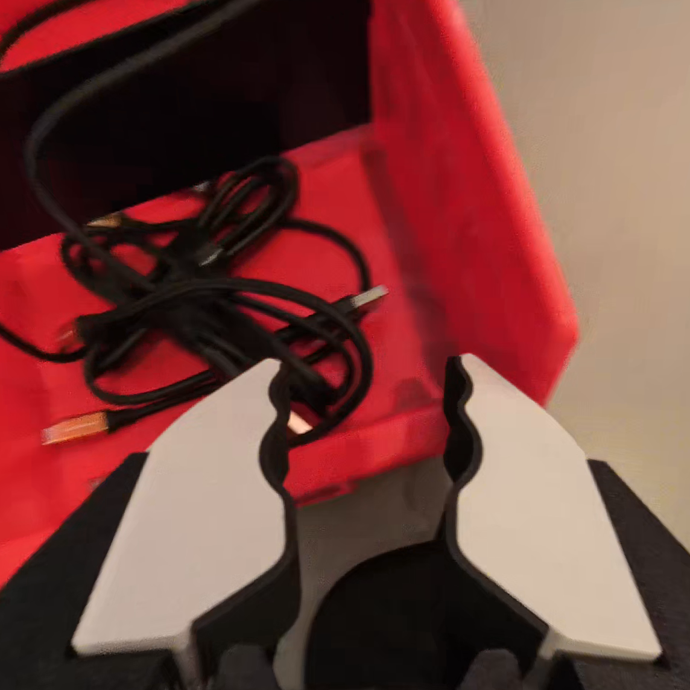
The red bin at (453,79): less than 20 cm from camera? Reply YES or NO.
YES.
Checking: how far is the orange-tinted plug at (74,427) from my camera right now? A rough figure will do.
22 cm.
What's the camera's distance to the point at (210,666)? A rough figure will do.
6 cm.
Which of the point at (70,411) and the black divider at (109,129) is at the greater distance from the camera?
The point at (70,411).
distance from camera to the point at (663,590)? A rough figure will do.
6 cm.
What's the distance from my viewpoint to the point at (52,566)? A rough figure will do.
7 cm.
